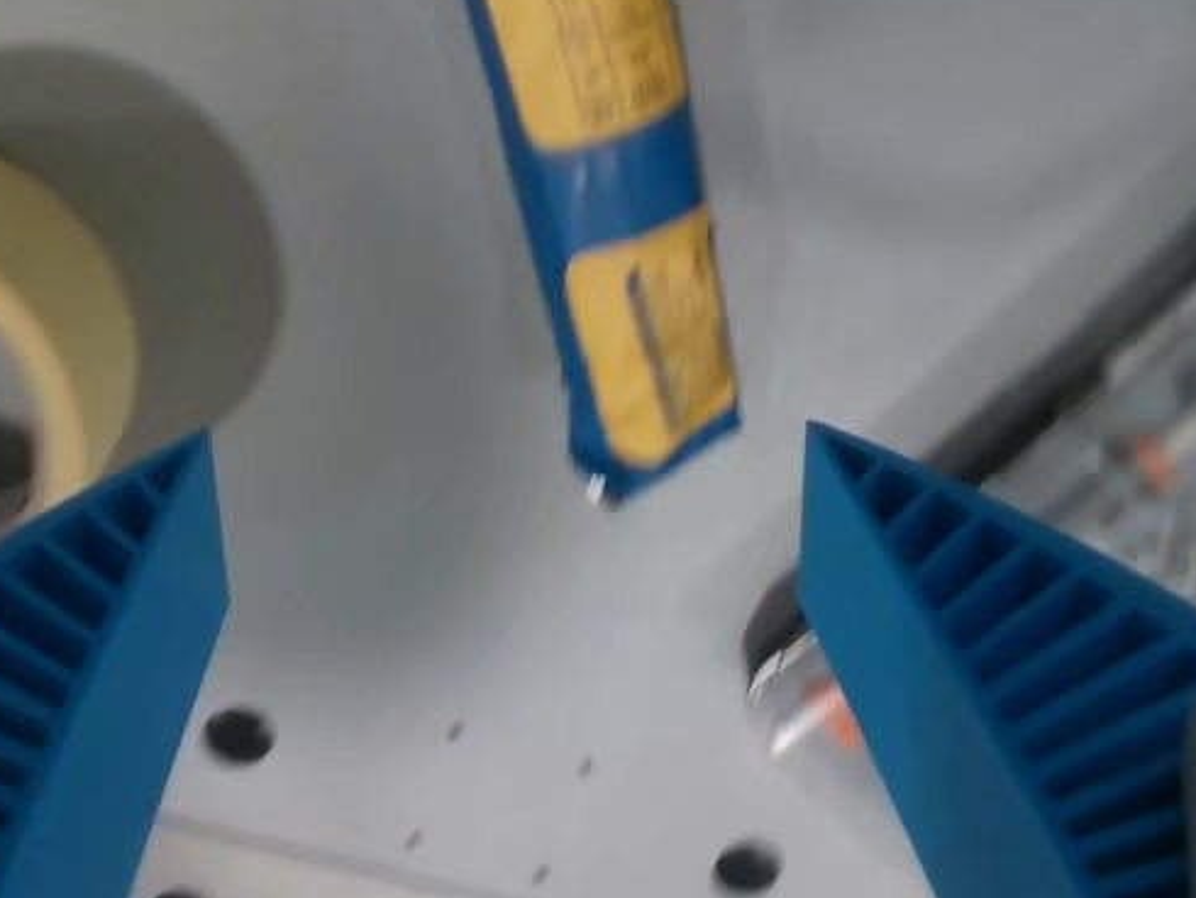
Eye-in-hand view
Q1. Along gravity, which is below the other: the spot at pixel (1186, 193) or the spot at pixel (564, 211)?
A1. the spot at pixel (1186, 193)

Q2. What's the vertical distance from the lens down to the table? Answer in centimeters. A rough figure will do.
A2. 32 cm

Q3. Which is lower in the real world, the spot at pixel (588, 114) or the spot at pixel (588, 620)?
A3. the spot at pixel (588, 620)

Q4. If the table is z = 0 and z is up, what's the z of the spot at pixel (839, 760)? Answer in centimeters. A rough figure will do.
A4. 2 cm

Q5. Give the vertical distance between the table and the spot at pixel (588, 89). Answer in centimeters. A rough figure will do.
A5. 3 cm

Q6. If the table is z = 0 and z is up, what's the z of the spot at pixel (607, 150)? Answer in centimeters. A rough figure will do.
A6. 3 cm

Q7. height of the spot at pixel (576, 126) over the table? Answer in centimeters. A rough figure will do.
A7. 3 cm

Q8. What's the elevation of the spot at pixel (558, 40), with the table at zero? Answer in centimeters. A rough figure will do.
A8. 3 cm

